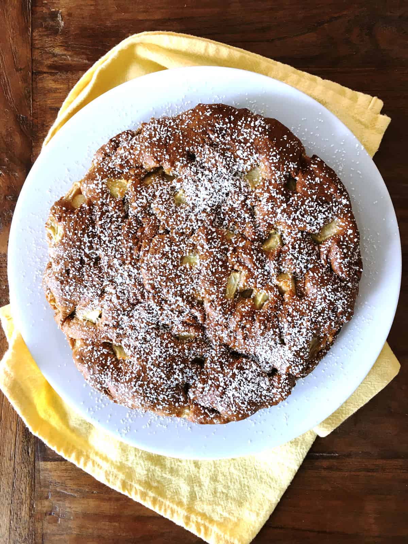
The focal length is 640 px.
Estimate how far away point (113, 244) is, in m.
0.458
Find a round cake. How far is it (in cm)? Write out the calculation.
Position in the image: (202, 265)
Endpoints: (87, 380), (315, 156)
Size in pixels = √((315 - 87)² + (380 - 156)²) = 320 px
Actual size ≈ 22.7 cm
Depth = focal length · actual size / size in pixels = 640 · 22.7 / 320 = 45.4 cm
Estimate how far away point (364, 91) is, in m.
0.545
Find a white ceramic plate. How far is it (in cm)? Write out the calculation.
Position in the image: (315, 140)
Endpoints: (57, 135), (359, 382)
Size in pixels = √((359 - 57)² + (382 - 135)²) = 390 px
Actual size ≈ 30.7 cm
Depth = focal length · actual size / size in pixels = 640 · 30.7 / 390 = 50.4 cm
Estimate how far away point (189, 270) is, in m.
0.454
